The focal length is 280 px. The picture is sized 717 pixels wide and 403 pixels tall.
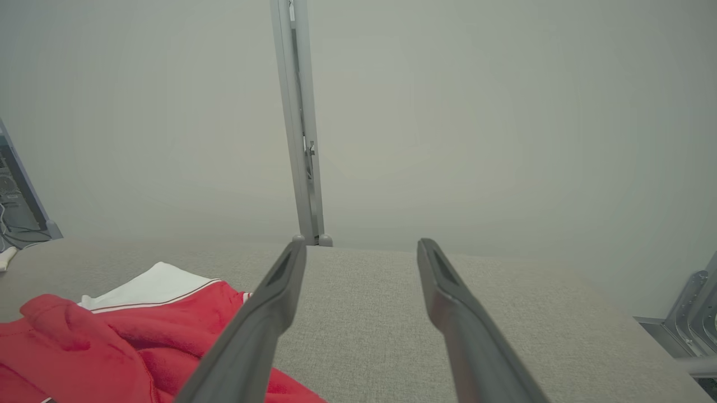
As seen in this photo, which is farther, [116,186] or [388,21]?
[116,186]

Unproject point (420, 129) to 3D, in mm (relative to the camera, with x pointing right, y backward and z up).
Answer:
(142, -626, 216)

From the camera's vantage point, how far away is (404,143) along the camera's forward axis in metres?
0.65

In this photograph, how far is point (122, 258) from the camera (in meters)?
0.46

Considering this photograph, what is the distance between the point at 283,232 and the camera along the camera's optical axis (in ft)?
2.63

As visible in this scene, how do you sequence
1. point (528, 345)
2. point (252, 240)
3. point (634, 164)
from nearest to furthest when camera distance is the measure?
point (528, 345)
point (634, 164)
point (252, 240)

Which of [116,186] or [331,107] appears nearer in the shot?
[331,107]

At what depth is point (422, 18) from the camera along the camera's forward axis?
1.767 feet

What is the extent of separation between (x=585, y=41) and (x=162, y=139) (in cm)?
99.8

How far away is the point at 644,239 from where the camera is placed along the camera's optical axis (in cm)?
62.8

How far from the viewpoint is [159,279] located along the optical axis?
38.2 cm

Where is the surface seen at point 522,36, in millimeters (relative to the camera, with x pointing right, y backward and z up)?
(316, -519, 364)

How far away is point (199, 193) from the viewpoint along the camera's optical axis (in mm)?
797

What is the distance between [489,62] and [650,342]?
1.738ft

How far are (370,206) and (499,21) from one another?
469 mm

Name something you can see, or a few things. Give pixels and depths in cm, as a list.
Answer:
- garment [129,335]: 25.4 cm

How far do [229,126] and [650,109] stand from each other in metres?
0.93

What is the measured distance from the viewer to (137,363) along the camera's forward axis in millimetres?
232
